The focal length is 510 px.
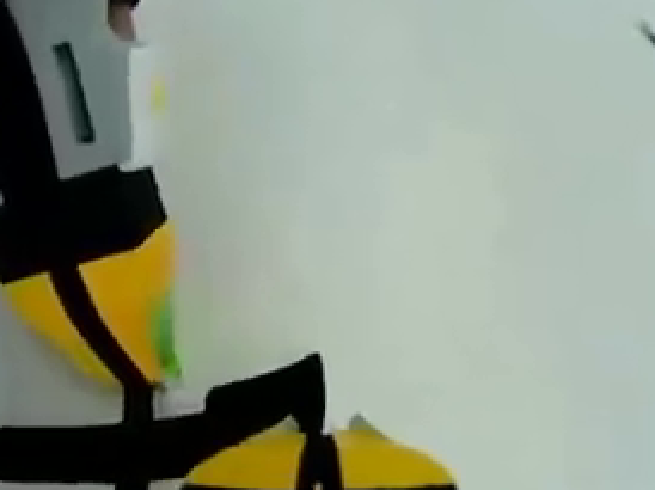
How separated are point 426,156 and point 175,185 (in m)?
0.101

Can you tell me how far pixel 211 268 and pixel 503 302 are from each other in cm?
10.1

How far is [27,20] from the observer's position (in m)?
0.100

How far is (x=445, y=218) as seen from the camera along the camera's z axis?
18.0 centimetres

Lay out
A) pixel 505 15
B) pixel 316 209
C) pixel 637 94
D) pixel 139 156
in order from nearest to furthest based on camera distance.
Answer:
1. pixel 139 156
2. pixel 316 209
3. pixel 637 94
4. pixel 505 15

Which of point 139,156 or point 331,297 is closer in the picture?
point 139,156

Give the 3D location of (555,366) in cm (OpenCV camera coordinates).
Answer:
(7.4, 4.1, 15.0)

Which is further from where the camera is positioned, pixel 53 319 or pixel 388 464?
pixel 53 319

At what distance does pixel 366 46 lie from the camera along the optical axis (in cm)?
23.1

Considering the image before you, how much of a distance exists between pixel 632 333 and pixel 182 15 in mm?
268

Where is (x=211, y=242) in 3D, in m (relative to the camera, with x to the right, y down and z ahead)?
(-0.042, 0.000, 0.180)

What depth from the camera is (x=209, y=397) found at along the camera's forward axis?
149mm

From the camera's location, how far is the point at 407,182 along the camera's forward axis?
189mm

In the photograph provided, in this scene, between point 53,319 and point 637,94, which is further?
point 637,94

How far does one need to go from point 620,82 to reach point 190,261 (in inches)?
8.58

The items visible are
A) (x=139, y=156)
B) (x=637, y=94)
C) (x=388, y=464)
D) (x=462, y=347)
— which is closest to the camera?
(x=388, y=464)

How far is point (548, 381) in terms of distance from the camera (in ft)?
0.486

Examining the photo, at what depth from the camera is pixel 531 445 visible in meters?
0.139

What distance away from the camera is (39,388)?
0.153 meters

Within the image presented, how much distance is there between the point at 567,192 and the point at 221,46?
17.8 centimetres

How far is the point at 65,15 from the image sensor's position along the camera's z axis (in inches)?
3.92

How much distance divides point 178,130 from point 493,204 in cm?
13.5

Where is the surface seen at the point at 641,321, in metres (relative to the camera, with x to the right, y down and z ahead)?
(0.112, 0.030, 0.155)
